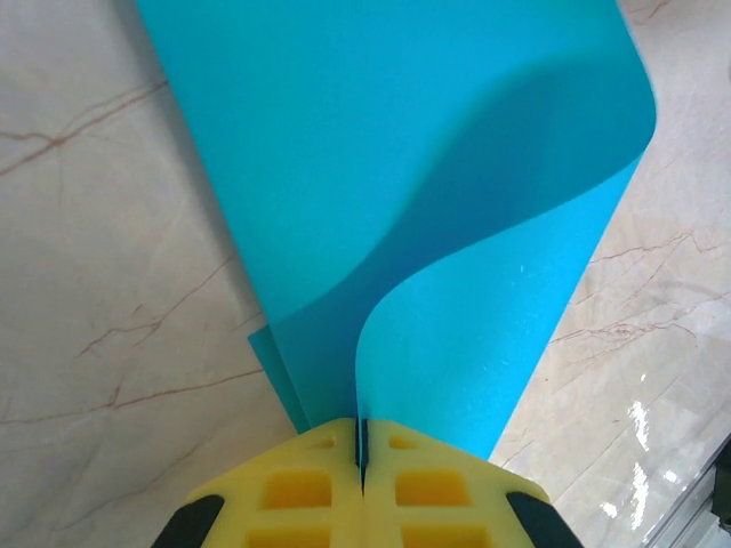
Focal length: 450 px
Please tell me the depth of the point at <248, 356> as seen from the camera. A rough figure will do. 8 cm.
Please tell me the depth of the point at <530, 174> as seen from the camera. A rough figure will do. 11 cm.
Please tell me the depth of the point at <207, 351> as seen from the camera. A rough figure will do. 8 cm.
